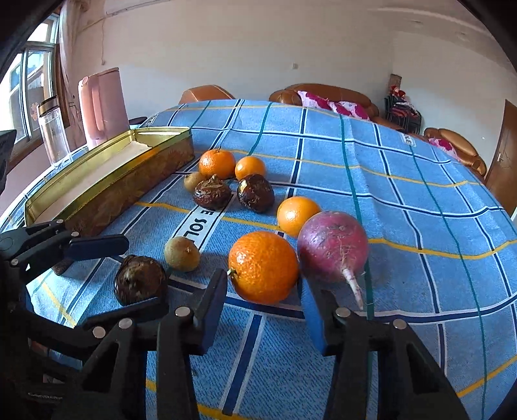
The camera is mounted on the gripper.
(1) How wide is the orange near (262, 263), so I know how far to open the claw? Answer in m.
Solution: 0.038
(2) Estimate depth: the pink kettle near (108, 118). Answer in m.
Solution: 0.329
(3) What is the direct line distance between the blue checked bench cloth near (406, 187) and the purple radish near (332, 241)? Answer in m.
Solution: 0.234
